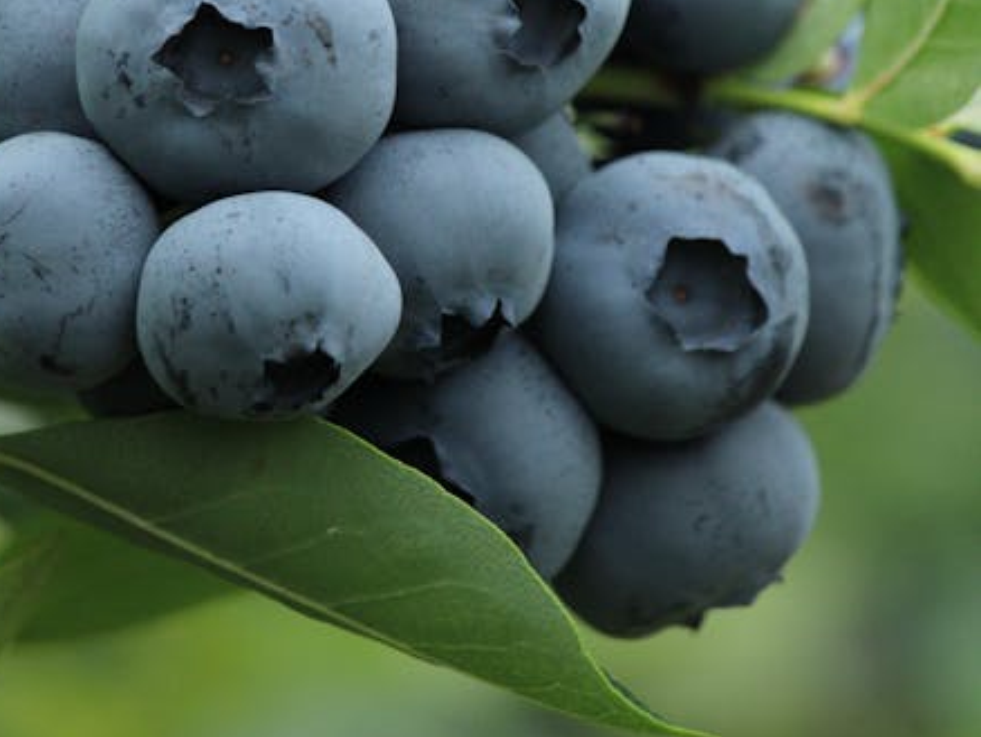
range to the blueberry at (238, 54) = 0.18 meters
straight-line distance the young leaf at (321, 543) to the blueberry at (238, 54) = 0.03 meters
